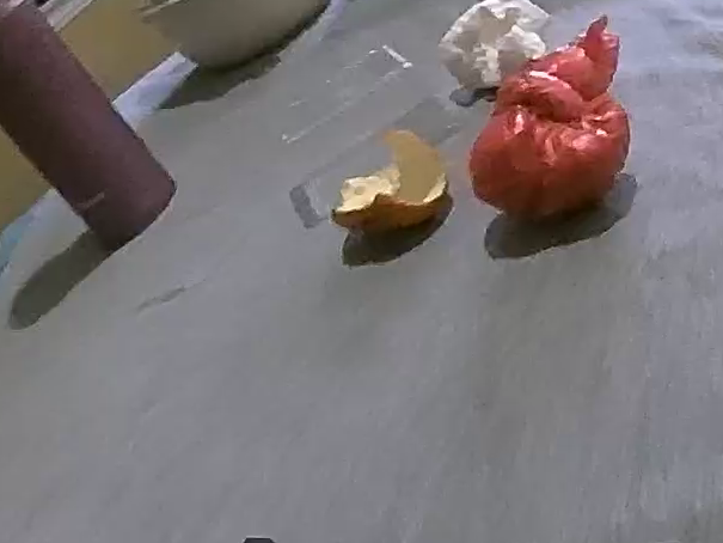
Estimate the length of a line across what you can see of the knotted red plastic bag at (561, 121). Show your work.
Actual span ≈ 5.4 cm
Edge pixels: (480, 133), (628, 112)
Span in the image = sqrt((628 - 480)^2 + (133 - 112)^2) = 149 px
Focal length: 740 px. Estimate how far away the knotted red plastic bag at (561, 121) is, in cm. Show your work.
Depth = focal length * actual span / span in the image = 740 * 5.4 / 149 = 26.8 cm
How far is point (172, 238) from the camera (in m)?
0.397
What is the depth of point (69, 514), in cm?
28.2
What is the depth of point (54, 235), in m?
0.495
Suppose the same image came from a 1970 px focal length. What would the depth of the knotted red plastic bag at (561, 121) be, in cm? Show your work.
Depth = focal length * actual span / span in the image = 1970 * 5.4 / 149 = 71.4 cm
